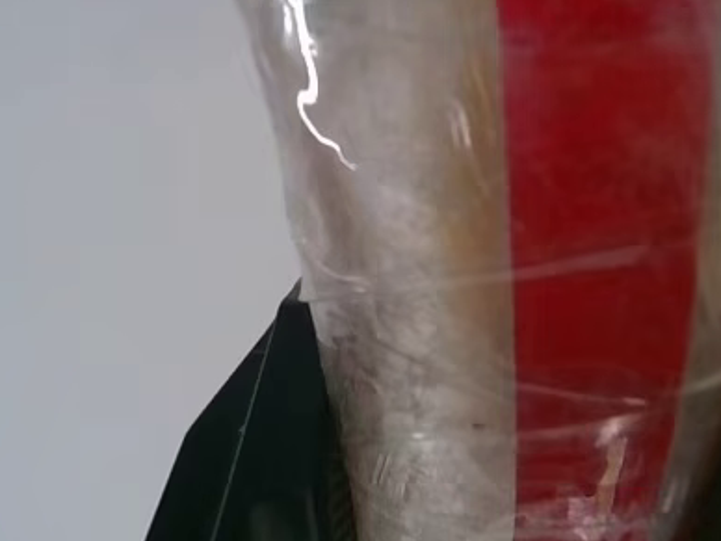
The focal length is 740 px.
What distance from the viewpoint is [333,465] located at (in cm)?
7.0

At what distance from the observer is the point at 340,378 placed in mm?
71

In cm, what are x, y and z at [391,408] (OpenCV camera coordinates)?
(0.3, 1.2, 6.8)

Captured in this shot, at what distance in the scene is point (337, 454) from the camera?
0.071 m

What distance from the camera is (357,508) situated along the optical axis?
7.6cm

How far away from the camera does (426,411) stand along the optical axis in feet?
0.216

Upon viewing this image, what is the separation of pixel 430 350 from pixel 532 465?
14 millimetres

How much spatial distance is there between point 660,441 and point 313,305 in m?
0.034

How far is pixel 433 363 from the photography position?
6.4 cm

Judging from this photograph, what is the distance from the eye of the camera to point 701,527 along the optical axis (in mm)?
69

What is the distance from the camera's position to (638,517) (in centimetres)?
6.7

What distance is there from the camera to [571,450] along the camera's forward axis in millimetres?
64

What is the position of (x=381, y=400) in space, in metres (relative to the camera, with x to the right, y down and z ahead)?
(0.002, 0.012, 0.068)

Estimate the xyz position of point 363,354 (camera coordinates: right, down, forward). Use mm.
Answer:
(0, 8, 67)

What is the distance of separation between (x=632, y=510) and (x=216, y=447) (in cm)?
3.8
